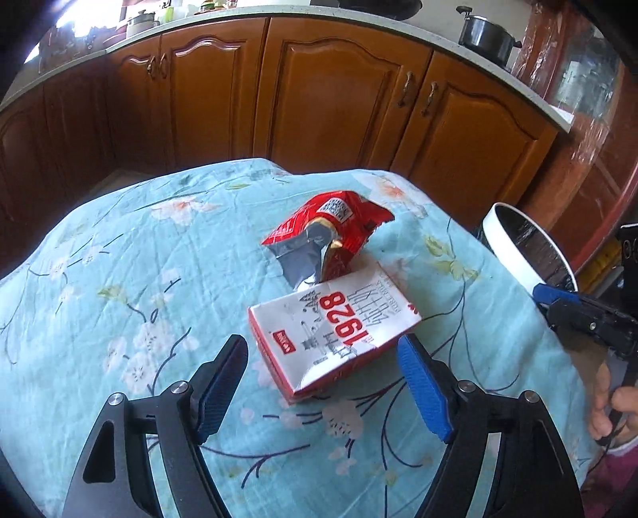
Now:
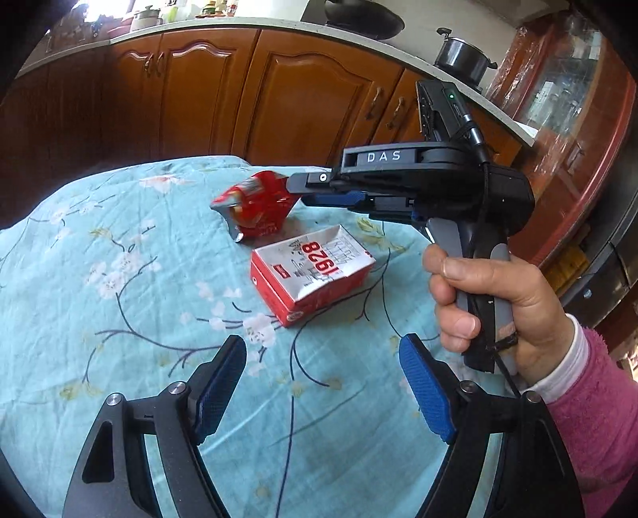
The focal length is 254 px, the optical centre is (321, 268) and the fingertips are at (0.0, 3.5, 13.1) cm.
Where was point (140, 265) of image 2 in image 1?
[171, 343]
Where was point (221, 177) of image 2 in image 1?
[255, 196]
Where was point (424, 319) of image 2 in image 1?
[506, 363]
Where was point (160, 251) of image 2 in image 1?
[194, 319]
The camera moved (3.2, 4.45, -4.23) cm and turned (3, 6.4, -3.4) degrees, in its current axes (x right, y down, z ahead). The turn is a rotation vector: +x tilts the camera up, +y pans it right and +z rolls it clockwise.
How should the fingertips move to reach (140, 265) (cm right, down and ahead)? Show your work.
Match in image 1: (171, 343)
Lens distortion: too large to triangulate
Estimated depth ≈ 15.0 cm
Right of the camera ≈ -13.3 cm
Down from the camera ≈ -0.2 cm
Offset = (right, down, depth) − fingertips = (-13.3, -0.2, 15.0) − (0.0, 3.5, 13.1) = (-13.3, -3.7, 1.9) cm
Between the fingers? no
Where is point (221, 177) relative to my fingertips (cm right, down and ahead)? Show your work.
Match in image 1: (255, 196)
Lens distortion: too large to triangulate
Estimated depth ≈ 25.6 cm
Right of the camera ≈ -11.3 cm
Down from the camera ≈ -10.3 cm
Offset = (right, down, depth) − fingertips = (-11.3, -10.3, 25.6) − (0.0, 3.5, 13.1) = (-11.3, -13.8, 12.5) cm
Between the fingers? no
